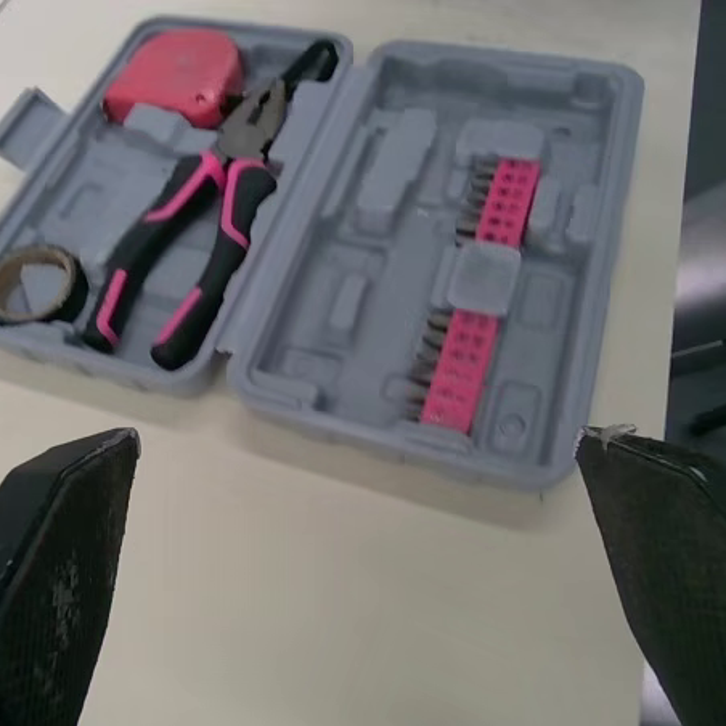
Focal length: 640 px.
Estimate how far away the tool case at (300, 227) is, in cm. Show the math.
Actual size: about 24.2 cm
Edge pixels: (25, 177), (609, 284)
Apparent size = sqrt((609 - 25)^2 + (284 - 177)^2) = 594 px
Depth = focal length * actual size / apparent size = 640 * 24.2 / 594 = 26.1 cm
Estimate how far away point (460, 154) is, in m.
0.257
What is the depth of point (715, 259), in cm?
36.3
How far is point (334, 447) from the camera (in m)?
0.219
